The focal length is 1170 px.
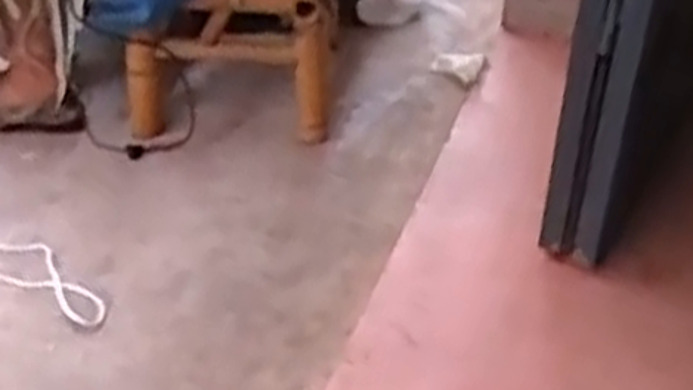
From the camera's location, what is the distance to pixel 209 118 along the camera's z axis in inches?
77.33

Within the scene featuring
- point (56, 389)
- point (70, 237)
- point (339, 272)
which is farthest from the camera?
point (70, 237)

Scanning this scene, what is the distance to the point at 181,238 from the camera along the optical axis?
1593 millimetres

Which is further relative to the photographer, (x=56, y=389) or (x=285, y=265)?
(x=285, y=265)

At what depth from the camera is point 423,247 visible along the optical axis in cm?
159.9

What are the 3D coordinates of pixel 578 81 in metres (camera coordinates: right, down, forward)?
(0.281, -0.137, 1.408)

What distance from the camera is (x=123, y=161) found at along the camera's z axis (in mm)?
1811

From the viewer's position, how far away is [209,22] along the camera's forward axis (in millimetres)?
1762

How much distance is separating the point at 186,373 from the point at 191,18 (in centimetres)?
62.5

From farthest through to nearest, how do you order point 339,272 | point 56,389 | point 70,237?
point 70,237
point 339,272
point 56,389

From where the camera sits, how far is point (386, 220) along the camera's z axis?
5.375 feet

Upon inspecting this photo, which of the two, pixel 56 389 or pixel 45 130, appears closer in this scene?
pixel 56 389

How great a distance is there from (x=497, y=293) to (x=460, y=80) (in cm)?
55.5

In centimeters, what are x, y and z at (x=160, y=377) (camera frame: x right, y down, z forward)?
(-21.1, 20.8, 134.3)

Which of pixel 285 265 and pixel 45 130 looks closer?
pixel 285 265

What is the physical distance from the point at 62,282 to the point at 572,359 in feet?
2.191

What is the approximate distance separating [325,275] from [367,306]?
0.308 ft

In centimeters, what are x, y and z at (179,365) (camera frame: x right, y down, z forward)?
(-19.4, 19.9, 137.6)

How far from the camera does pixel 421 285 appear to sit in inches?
60.74

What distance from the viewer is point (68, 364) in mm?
1392

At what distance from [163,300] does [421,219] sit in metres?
0.377

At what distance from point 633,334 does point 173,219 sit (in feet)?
2.115

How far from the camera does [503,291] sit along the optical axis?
1.560 meters
